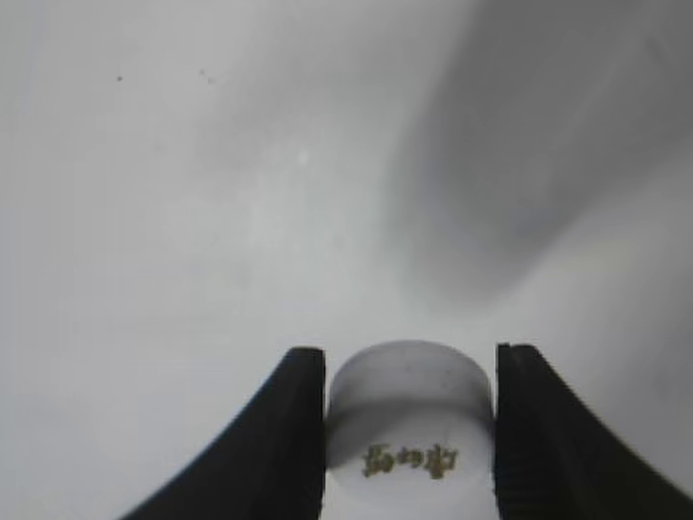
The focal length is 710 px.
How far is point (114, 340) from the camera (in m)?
0.178
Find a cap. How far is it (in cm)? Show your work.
Position in the image: (407, 430)
Edge pixels: (405, 340), (412, 495)
Apparent size = sqrt((412 - 405)**2 + (495 - 340)**2) = 155 px
Physical size ~ 2.6 cm
Distance = focal length * physical size / apparent size = 710 * 2.6 / 155 = 11.9 cm
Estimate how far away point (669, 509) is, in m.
0.073
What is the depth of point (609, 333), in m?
0.162
